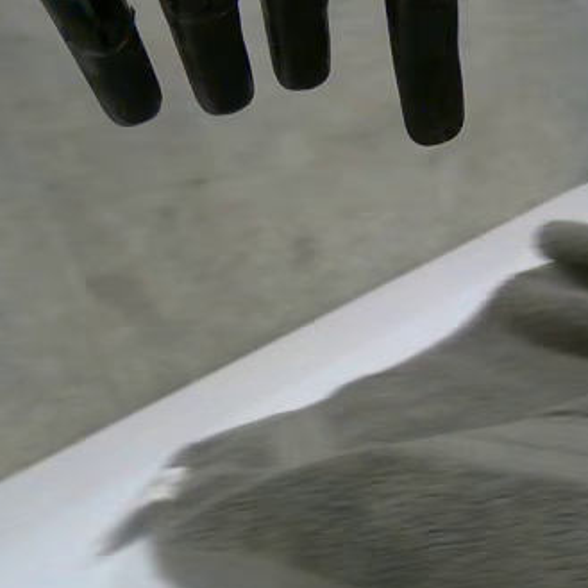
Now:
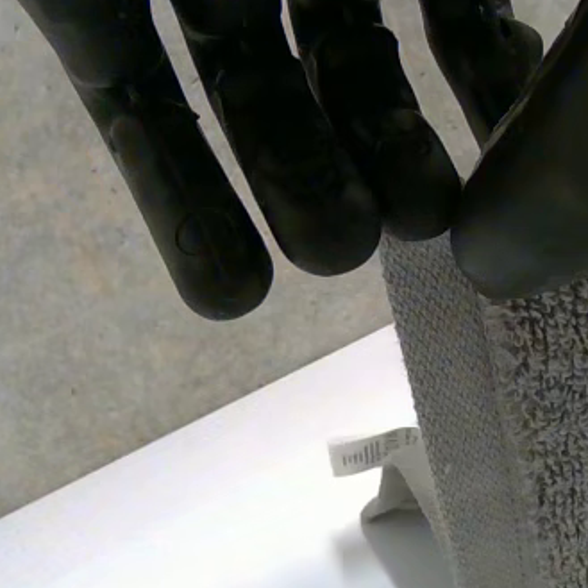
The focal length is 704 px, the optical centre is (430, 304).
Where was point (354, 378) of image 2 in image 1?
out of view
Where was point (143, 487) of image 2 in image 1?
out of view
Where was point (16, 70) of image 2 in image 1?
out of view
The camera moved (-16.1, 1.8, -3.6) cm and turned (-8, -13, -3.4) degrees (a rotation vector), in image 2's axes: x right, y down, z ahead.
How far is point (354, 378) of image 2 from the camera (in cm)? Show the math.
Same point in image 1: out of view, so can't triangulate
Estimated depth ≈ 57.4 cm
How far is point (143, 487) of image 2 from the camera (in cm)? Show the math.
Same point in image 1: out of view, so can't triangulate
Estimated depth ≈ 51.0 cm
